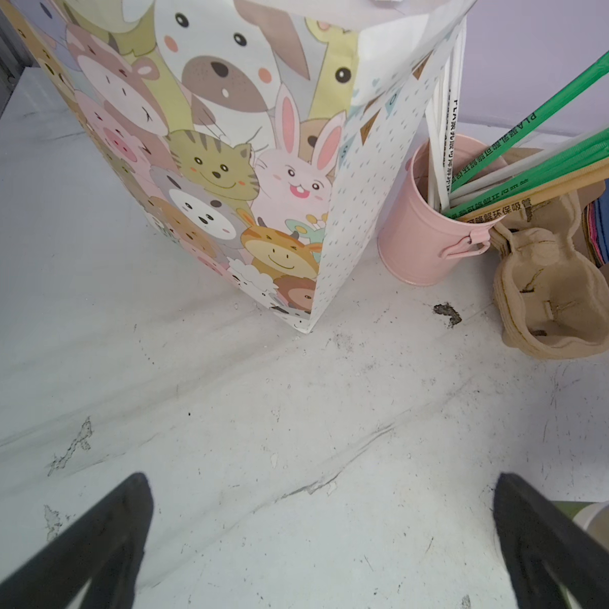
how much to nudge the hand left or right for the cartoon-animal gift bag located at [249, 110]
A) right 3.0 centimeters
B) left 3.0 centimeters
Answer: B
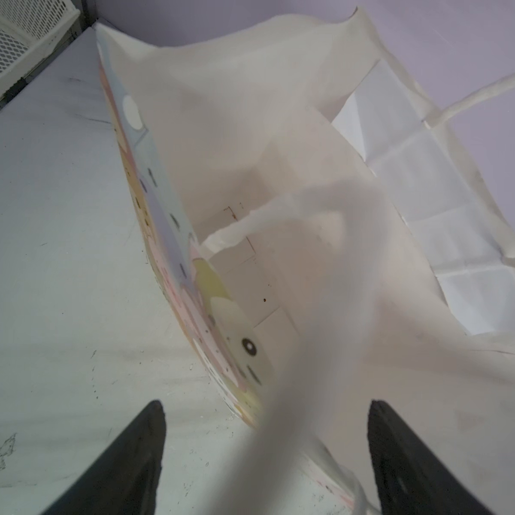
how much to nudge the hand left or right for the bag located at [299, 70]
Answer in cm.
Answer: right 1.7 centimeters
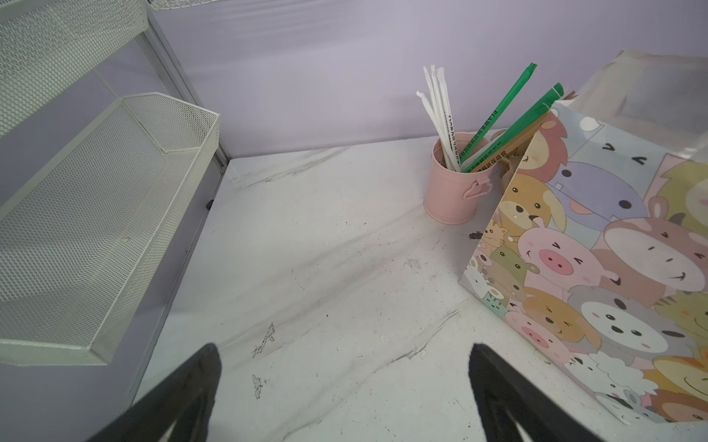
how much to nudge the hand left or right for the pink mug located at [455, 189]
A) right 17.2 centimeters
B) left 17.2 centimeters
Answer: A
